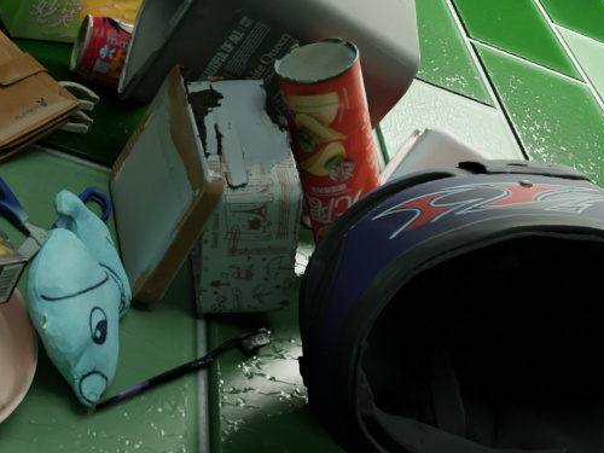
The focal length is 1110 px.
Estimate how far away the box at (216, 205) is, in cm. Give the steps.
Edges: (205, 80), (205, 314)
Real size parallel to the image plane ≈ 19.0 cm
Apparent size = 314 - 80 = 234 px
Distance = focal length · real size / apparent size = 1110 · 19.0 / 234 = 90.1 cm
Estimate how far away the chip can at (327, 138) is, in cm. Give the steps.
Edges: (309, 43), (348, 209)
Real size parallel to the image plane ≈ 14.5 cm
Apparent size = √((348 - 309)² + (209 - 43)²) = 171 px
Distance = focal length · real size / apparent size = 1110 · 14.5 / 171 = 94.1 cm
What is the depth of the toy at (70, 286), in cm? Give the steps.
Edges: (60, 191), (93, 406)
Real size parallel to the image plane ≈ 15.4 cm
Apparent size = √((93 - 60)² + (406 - 191)²) = 218 px
Distance = focal length · real size / apparent size = 1110 · 15.4 / 218 = 78.4 cm
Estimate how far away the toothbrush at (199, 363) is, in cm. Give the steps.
Edges: (95, 404), (270, 341)
Real size parallel to the image plane ≈ 13.8 cm
Apparent size = √((270 - 95)² + (404 - 341)²) = 186 px
Distance = focal length · real size / apparent size = 1110 · 13.8 / 186 = 82.4 cm
